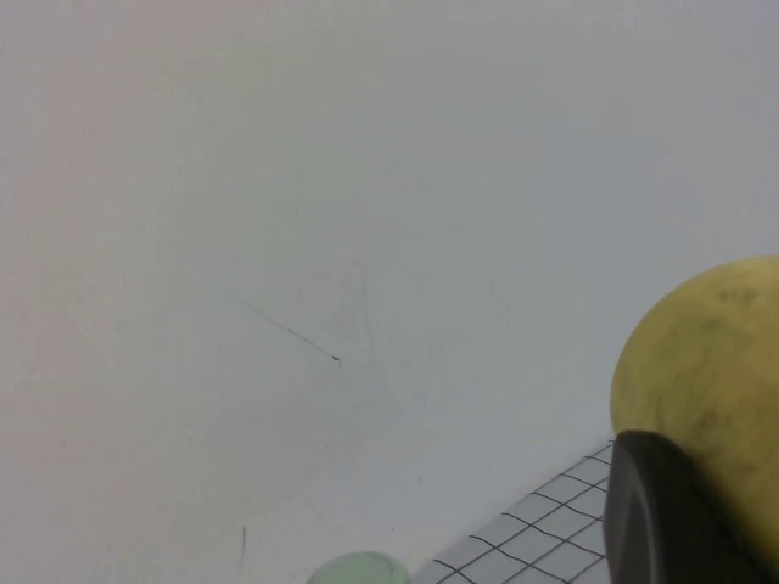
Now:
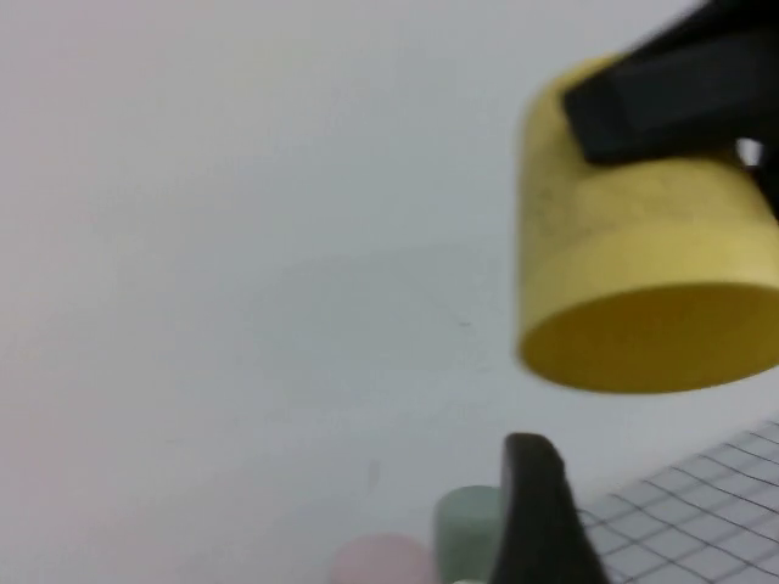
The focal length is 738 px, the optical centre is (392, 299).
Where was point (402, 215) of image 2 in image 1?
[245, 245]
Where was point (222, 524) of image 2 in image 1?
out of view
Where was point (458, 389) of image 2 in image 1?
[331, 428]
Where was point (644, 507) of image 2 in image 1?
[538, 519]
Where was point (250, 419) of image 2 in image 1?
[82, 502]
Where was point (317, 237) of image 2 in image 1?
[144, 281]
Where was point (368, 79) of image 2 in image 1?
[186, 96]
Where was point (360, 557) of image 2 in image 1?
out of view
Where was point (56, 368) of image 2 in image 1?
out of view
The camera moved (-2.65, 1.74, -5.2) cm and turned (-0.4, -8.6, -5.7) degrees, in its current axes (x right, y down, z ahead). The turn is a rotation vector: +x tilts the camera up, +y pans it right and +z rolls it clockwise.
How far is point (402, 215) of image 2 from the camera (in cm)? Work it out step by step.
In image 1: (245, 245)
Lens distortion: small
With the camera's turn undone = (245, 245) rotated by (0.4, 8.6, 5.7) degrees = (364, 232)
Shift in x = 364 − 402 = -38 px
Pixels from centre = 364 − 392 = -28 px
Depth = (focal length × move right − pixels from centre × move ahead) ÷ shift = (738 × (-2.65) − (-28) × (-5.2)) ÷ (-38) = (-1955.7 − 145.6) ÷ (-38) = -2101.3 ÷ (-38) = 55.3 cm
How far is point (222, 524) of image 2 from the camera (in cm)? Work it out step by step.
In image 1: out of view, so can't triangulate
Depth by eye ≈ 51.3 cm
